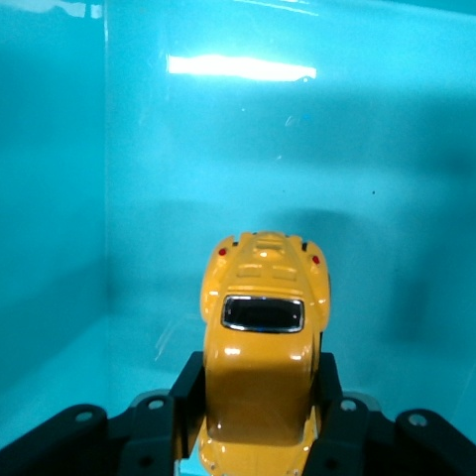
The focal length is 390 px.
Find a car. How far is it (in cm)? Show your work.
Location: (261, 348)
Endpoints: (203, 350), (319, 360)
Size in the image = √((319 - 203)² + (360 - 350)²) = 116 px
Actual size ≈ 3.9 cm
Depth = focal length × actual size / size in the image = 390 × 3.9 / 116 = 13.1 cm
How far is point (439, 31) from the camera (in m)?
0.167
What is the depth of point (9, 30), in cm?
12.5
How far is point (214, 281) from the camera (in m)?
0.142
